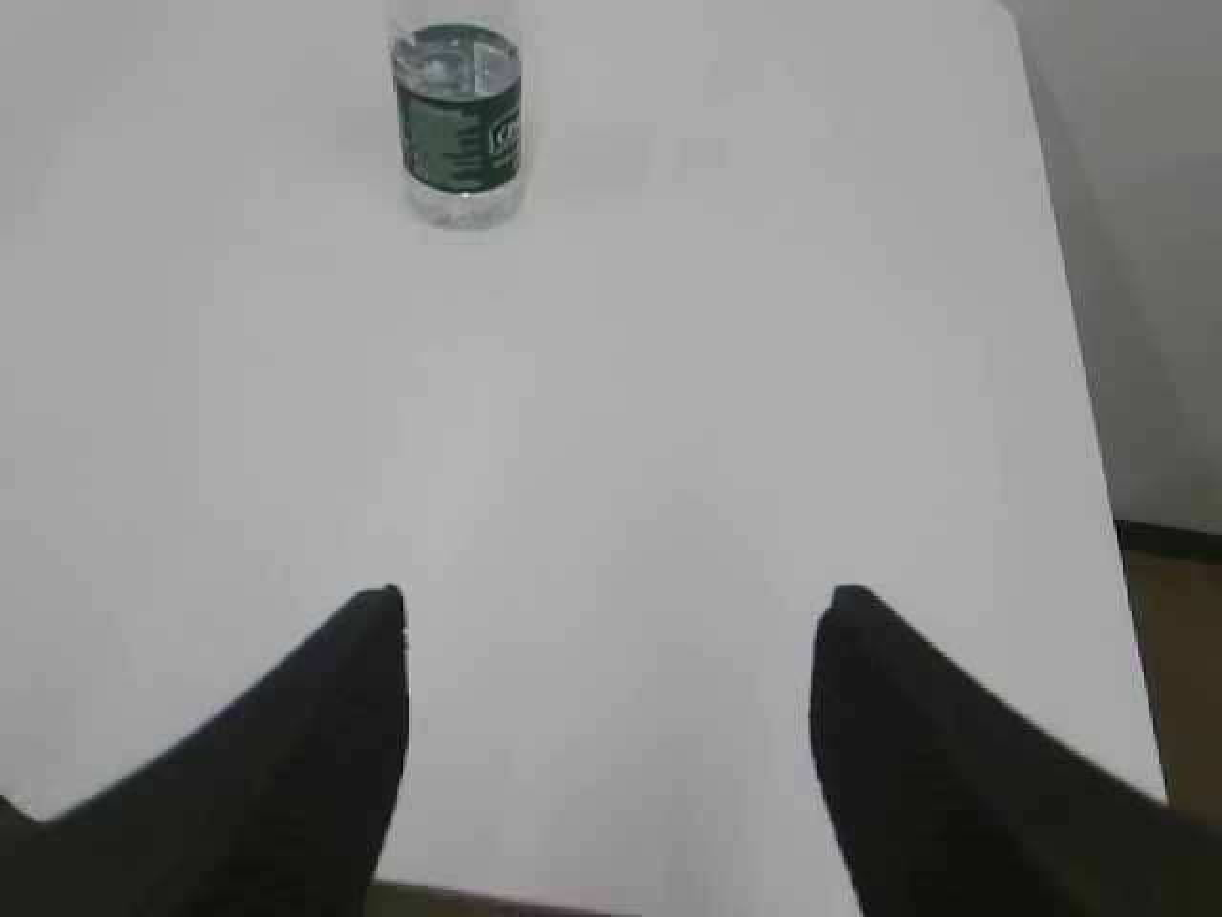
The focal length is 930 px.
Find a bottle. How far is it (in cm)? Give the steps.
Position in the image: (455, 58)
Edges: (399, 115), (519, 113)
Apparent size = sqrt((519 - 399)**2 + (115 - 113)**2) = 120 px
Physical size ~ 5.5 cm
Depth = focal length * physical size / apparent size = 930 * 5.5 / 120 = 42.6 cm
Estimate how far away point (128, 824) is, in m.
0.071
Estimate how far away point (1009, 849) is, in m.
0.074
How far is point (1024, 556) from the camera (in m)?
0.403
